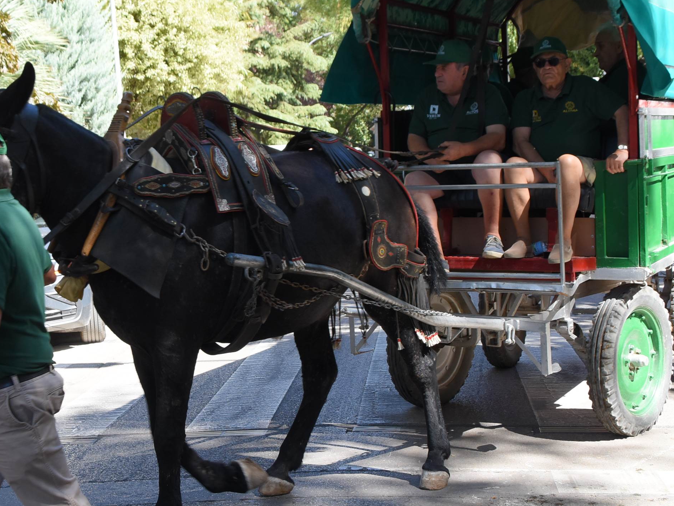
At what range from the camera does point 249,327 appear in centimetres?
456

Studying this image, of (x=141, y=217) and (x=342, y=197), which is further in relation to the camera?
(x=342, y=197)

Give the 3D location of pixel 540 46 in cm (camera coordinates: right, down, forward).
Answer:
(136, -138, 630)

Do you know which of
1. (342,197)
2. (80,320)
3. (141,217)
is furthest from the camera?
(80,320)

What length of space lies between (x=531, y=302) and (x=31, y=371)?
3.85 m

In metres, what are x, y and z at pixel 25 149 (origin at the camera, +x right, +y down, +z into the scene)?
(-1.32, -0.44, 3.86)

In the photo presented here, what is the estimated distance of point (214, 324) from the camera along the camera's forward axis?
14.4 feet

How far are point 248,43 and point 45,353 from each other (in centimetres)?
3581

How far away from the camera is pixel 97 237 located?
4.02 m

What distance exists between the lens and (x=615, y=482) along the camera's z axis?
5.16 meters

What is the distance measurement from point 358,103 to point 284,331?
270 centimetres

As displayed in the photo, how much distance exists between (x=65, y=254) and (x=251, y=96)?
38.7 metres

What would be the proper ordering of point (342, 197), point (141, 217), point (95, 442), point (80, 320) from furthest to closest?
point (80, 320) > point (95, 442) > point (342, 197) > point (141, 217)

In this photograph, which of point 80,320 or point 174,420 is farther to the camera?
point 80,320

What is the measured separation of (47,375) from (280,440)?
3084mm

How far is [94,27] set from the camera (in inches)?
1056

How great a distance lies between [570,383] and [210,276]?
4.25 metres

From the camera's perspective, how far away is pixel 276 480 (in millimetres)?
5075

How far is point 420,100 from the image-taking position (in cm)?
660

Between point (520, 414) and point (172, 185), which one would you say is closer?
point (172, 185)

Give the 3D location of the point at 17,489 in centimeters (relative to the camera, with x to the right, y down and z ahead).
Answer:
(-110, 82, 317)

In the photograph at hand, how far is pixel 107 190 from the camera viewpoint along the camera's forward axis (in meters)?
4.06

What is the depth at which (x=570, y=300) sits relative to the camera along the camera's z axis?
19.2 feet
